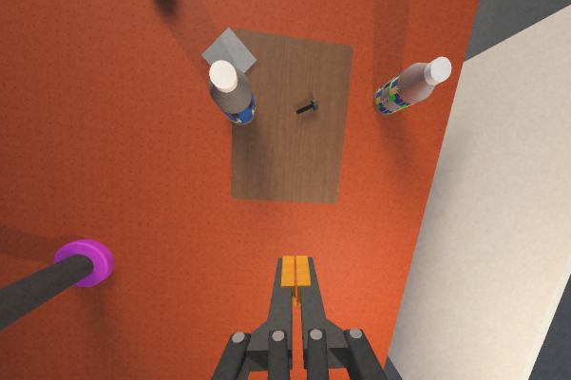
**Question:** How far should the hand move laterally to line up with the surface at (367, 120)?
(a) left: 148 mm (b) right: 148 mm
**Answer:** b

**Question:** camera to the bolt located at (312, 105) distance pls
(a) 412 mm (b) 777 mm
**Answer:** a

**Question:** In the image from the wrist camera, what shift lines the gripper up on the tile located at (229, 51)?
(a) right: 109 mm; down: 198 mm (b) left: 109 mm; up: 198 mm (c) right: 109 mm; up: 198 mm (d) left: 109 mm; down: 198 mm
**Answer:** b

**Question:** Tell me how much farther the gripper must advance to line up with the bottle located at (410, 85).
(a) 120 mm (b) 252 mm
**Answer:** b

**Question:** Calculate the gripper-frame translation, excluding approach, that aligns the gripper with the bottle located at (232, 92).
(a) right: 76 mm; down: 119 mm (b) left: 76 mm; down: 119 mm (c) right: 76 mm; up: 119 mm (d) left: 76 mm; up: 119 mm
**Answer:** d

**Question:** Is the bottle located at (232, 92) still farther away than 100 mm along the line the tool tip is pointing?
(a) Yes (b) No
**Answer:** a

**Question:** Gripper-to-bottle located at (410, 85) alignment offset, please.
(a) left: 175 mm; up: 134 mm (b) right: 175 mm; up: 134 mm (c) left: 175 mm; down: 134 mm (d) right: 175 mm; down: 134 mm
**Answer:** b

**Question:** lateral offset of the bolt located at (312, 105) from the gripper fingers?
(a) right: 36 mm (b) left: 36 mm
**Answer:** a

